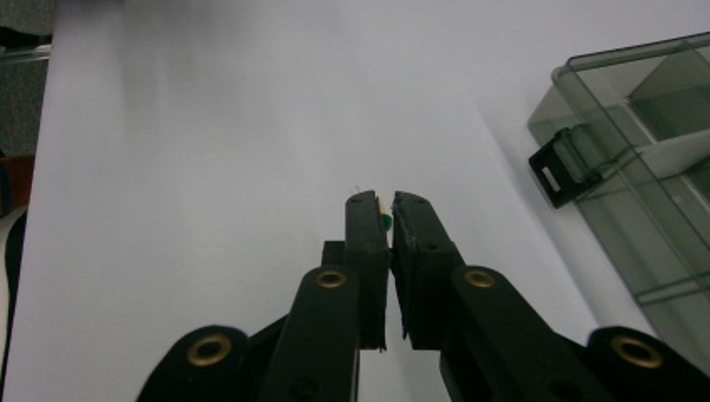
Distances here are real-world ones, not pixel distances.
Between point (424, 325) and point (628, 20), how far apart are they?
27.0 centimetres

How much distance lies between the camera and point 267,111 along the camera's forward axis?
18.8 centimetres

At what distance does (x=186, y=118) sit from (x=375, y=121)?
0.10 metres

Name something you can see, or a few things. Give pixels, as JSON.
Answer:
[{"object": "green pin", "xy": [385, 221]}]

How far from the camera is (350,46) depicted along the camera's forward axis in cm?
21.3

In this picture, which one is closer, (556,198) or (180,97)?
(556,198)

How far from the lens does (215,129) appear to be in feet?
0.59

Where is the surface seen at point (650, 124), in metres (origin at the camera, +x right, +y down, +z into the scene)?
(0.156, -0.040, 0.189)

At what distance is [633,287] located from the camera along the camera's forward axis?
149 millimetres

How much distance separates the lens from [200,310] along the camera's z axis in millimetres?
142

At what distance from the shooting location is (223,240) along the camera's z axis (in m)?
0.15

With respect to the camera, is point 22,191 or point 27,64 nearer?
point 22,191

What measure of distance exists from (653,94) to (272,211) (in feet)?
0.65

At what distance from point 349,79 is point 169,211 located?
0.11m

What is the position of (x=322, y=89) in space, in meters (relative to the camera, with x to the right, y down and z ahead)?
(-0.017, -0.060, 0.196)

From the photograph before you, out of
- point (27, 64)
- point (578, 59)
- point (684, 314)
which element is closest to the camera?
point (684, 314)

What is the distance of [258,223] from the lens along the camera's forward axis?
159 millimetres

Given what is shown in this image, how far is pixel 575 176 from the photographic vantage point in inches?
5.94
